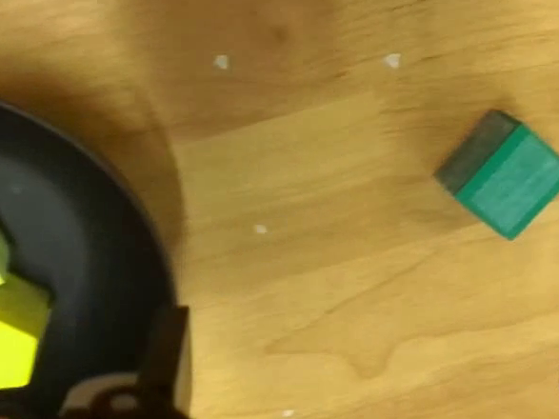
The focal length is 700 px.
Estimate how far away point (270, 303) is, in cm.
34.1
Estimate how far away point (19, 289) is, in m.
0.302
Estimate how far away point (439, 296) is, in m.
0.351
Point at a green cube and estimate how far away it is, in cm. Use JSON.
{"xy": [505, 173], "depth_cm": 29.4}
